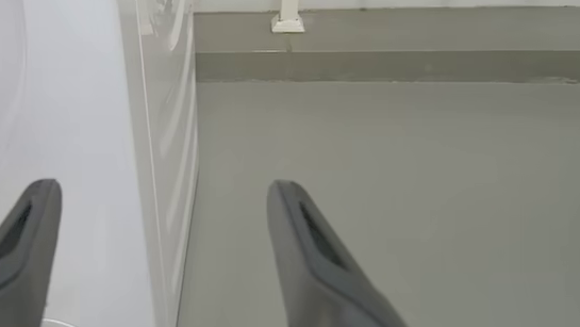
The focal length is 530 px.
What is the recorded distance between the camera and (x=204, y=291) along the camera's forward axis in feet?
2.18

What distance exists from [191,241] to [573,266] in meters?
0.47

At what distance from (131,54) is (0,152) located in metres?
0.13

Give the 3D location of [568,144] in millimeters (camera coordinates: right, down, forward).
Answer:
(431, -34, 968)

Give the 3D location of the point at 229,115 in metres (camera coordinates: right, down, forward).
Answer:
(-0.113, -0.088, 0.995)

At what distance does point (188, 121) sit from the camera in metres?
0.71

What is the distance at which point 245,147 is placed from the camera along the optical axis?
0.92 m

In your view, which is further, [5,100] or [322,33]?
[322,33]

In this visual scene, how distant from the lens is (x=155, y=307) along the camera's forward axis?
0.47 m

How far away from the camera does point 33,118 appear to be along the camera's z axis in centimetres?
33.8

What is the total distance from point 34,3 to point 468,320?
0.58 m

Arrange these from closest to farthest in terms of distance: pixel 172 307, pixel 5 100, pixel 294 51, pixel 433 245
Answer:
pixel 5 100 → pixel 172 307 → pixel 433 245 → pixel 294 51

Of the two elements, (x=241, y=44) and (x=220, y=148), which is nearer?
(x=220, y=148)

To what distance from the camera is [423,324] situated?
664mm

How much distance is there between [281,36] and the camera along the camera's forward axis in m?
1.15

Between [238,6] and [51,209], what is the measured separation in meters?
1.18

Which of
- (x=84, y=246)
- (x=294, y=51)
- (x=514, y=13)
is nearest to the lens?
(x=84, y=246)

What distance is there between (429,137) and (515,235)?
0.23m

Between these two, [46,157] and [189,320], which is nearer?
[46,157]

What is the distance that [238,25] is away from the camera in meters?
1.18

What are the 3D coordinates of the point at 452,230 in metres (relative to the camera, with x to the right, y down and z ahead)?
(0.208, 0.088, 0.790)

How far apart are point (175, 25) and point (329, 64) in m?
0.62

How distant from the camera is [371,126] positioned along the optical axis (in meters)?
0.99
